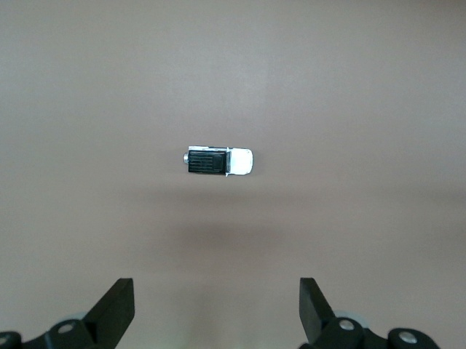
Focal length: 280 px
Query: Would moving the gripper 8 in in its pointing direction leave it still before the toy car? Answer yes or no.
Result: Yes
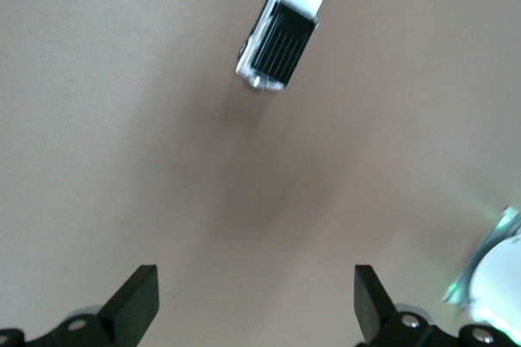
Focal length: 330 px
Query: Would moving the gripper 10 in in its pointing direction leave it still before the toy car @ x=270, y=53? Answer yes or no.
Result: No
